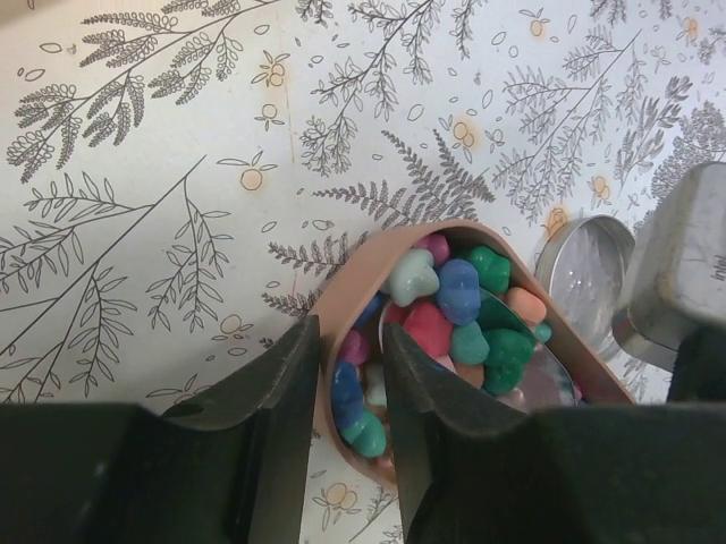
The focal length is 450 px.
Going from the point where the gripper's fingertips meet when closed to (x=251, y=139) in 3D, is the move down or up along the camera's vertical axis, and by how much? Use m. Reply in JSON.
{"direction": "up", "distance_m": 0.070}

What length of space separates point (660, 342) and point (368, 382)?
100 millimetres

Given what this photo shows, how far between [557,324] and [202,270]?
0.153 meters

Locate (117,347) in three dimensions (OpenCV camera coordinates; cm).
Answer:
(-8.2, 2.5, 15.2)

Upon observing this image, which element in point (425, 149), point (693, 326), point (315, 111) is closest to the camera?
point (693, 326)

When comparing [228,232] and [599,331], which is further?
[599,331]

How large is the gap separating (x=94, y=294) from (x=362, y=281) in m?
0.090

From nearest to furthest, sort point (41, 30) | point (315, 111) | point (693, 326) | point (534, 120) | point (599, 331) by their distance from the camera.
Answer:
point (693, 326) < point (41, 30) < point (315, 111) < point (534, 120) < point (599, 331)

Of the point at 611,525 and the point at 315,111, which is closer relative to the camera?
the point at 611,525

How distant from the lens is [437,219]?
0.211 metres

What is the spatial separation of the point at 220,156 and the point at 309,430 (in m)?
0.103

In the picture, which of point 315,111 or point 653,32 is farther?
point 653,32

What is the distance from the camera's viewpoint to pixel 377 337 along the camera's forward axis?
164 millimetres

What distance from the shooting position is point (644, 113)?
28.2cm

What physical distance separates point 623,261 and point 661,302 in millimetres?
224

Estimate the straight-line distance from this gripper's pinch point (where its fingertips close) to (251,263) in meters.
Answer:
0.050

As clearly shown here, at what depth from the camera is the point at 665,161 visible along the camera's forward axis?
0.969 feet

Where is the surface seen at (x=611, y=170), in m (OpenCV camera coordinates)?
(0.158, -0.065, 0.270)

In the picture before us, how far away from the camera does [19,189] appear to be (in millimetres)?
137

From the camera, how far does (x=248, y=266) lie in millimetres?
172

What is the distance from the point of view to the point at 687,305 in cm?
7.7

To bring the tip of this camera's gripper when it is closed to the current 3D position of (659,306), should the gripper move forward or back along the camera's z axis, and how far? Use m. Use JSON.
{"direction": "back", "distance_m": 0.066}

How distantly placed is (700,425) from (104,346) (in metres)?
0.162

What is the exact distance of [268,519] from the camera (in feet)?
0.232

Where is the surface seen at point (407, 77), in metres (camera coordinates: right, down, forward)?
(0.024, -0.089, 0.199)

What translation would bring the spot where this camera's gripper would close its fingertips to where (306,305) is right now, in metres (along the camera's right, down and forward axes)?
(-0.018, -0.006, 0.034)

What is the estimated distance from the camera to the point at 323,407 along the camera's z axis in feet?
0.482
